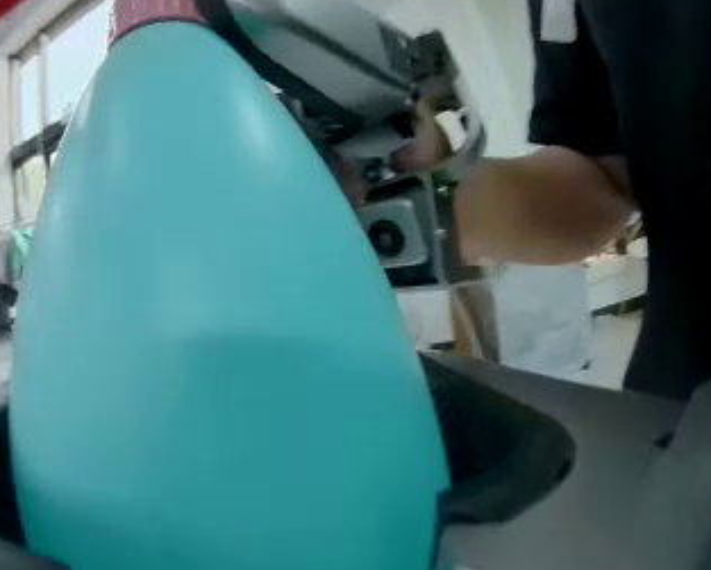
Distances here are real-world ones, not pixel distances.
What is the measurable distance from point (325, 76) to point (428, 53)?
85 millimetres

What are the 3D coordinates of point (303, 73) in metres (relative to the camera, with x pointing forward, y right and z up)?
(0.090, -0.013, 0.063)

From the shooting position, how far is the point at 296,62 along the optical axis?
0.275 ft

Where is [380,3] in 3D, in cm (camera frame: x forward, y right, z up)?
(205.9, 33.5, 201.6)

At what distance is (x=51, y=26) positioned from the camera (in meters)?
2.748

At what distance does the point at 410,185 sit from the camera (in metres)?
0.162

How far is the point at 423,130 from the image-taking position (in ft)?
0.536

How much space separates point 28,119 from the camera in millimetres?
3137

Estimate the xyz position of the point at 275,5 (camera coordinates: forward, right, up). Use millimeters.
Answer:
(65, -15, 68)

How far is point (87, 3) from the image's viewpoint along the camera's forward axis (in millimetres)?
2613

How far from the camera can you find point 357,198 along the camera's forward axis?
173 mm

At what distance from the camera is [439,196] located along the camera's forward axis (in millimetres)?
163

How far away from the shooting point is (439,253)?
0.539ft
